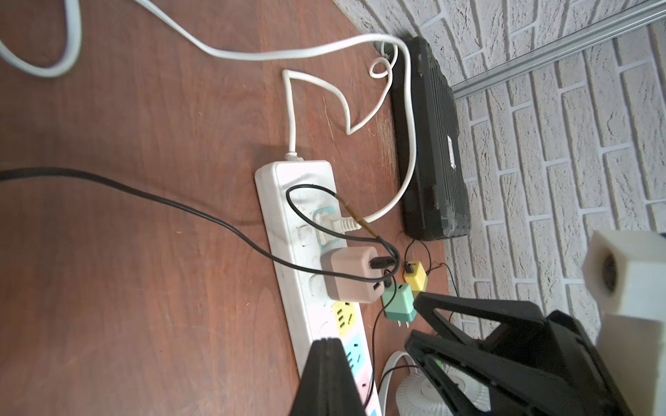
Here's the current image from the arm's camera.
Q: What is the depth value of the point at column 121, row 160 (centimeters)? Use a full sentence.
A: In camera coordinates, the point at column 121, row 160 has a depth of 13 centimeters.
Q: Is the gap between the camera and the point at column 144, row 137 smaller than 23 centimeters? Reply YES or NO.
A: YES
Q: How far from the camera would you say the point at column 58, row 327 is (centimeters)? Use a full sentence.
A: The point at column 58, row 327 has a depth from the camera of 11 centimeters.
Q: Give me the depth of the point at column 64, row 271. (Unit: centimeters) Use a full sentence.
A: Measured from the camera, the point at column 64, row 271 is 11 centimeters away.
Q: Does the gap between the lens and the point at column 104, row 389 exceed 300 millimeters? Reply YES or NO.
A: NO
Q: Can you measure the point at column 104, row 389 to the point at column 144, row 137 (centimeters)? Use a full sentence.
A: The point at column 144, row 137 lies at a distance from the point at column 104, row 389 of about 13 centimeters.
